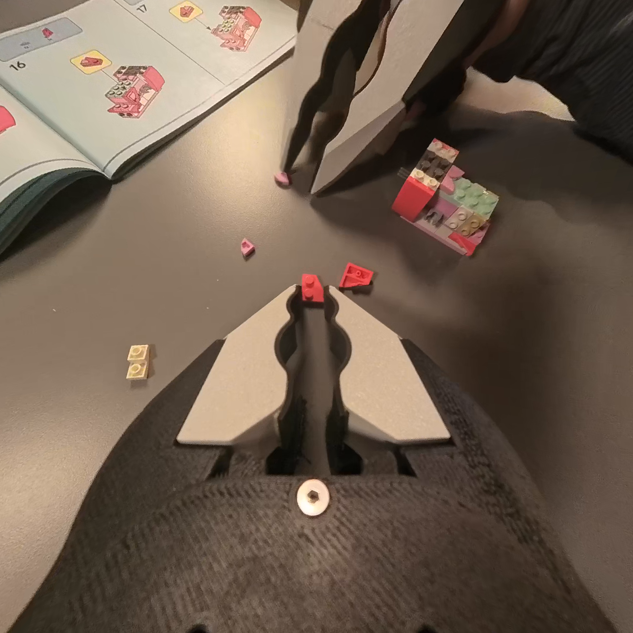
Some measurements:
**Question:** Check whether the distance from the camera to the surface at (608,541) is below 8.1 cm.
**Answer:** No

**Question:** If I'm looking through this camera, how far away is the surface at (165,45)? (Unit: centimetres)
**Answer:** Around 18.8 cm

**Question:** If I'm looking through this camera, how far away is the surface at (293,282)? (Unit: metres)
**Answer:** Around 0.156 m

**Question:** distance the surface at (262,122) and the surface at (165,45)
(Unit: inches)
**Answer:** Around 3.6 in

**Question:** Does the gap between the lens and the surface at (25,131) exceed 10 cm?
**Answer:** Yes

